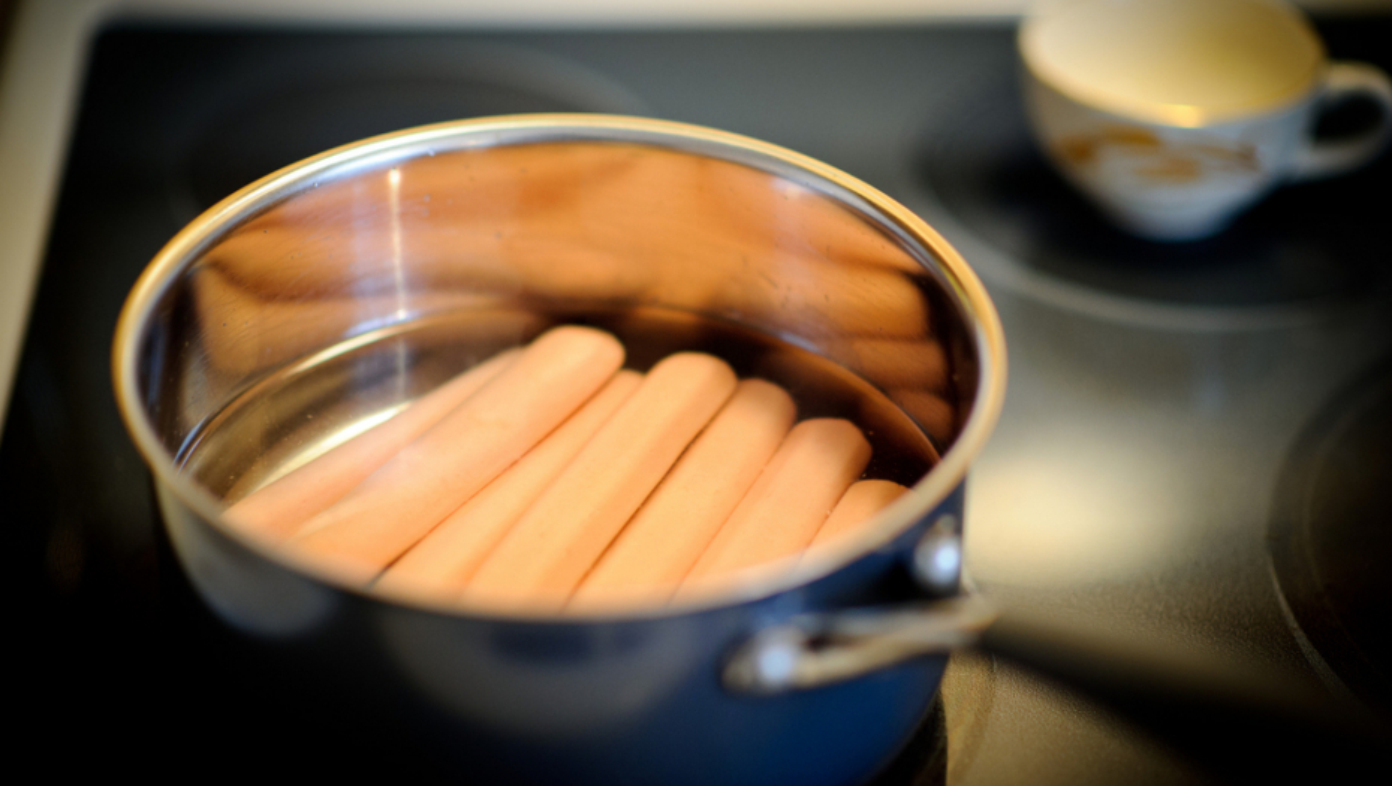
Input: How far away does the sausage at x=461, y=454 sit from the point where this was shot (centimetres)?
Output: 33
